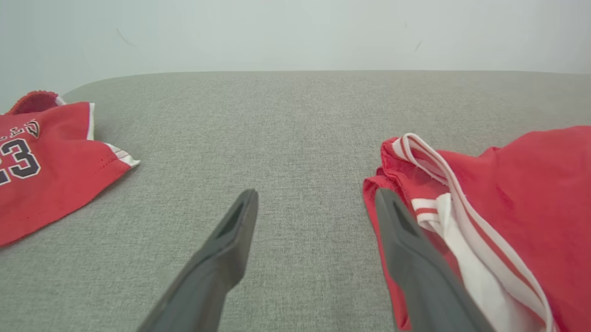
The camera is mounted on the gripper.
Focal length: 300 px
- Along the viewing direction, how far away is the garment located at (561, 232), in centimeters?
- Approximately 14.6cm.
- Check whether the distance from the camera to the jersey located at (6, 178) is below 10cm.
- No.
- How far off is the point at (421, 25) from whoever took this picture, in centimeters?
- Approximately 57.2cm.
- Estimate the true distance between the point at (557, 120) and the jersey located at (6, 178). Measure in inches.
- Approximately 18.9in.
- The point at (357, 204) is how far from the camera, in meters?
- Approximately 0.202m.
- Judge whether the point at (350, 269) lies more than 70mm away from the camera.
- Yes.
